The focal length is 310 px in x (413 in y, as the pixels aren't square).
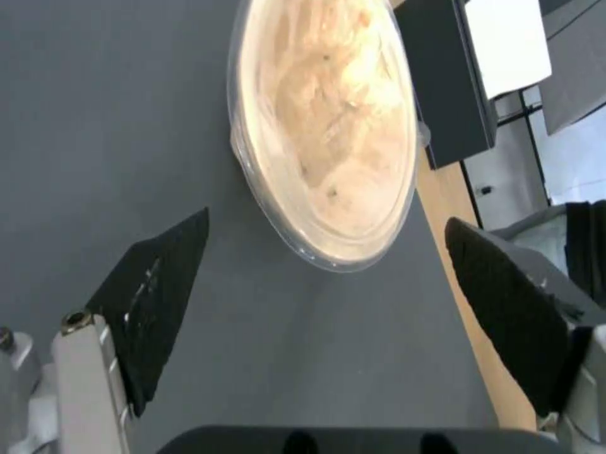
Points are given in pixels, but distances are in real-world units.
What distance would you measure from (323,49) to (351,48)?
28 millimetres

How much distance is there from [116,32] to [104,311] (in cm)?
13.1

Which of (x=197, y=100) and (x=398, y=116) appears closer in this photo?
(x=197, y=100)

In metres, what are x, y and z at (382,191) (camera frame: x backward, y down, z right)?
(-0.232, -0.023, 0.062)

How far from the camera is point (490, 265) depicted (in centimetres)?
9.8

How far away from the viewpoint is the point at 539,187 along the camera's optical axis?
8.222 feet

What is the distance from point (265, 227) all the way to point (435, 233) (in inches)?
13.16

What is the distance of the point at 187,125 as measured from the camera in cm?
18.0

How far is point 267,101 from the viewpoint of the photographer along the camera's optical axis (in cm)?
14.9

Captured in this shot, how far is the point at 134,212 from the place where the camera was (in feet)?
0.500

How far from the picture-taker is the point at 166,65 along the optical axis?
0.573ft

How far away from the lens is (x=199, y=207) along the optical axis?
17.8 centimetres

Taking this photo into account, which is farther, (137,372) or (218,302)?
(218,302)

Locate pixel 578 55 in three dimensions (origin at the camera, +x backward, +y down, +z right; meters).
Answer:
(-1.339, -0.586, 1.230)

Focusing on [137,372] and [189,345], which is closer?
[137,372]

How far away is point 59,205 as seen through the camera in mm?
130

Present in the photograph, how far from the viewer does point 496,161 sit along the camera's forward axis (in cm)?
267.4

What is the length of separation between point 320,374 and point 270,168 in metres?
0.145

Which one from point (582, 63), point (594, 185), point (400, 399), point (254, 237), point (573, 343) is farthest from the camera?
point (594, 185)

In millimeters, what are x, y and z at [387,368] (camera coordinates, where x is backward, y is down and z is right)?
(-303, 101, 86)

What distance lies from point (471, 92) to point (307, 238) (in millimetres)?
403

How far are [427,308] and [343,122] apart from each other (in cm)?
23.4

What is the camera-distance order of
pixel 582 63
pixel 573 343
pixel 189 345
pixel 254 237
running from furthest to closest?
pixel 582 63 → pixel 254 237 → pixel 189 345 → pixel 573 343
